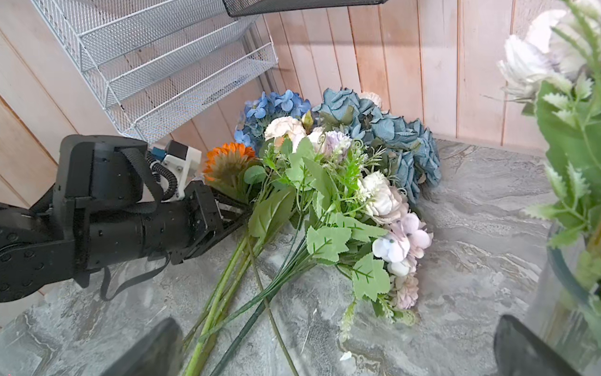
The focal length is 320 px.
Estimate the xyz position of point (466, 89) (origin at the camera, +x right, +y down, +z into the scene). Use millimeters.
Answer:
(282, -157, 498)

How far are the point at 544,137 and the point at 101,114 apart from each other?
0.70 metres

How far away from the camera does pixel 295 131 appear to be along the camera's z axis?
0.55 metres

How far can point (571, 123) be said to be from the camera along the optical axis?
11.2 centimetres

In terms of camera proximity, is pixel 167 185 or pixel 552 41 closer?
pixel 552 41

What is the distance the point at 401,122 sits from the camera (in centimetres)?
42.9

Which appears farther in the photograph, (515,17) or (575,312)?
(515,17)

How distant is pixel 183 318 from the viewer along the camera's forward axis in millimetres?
451

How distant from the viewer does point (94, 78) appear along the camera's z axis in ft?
1.87

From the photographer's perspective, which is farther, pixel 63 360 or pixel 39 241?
pixel 63 360

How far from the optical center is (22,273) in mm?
288

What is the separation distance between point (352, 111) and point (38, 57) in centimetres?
51.6

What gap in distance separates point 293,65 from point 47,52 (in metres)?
0.45

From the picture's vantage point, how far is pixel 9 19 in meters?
0.51

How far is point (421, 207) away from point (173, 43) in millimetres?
562

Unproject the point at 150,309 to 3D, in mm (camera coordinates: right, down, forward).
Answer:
(-203, 153, 481)

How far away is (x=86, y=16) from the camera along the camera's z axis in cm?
54.5
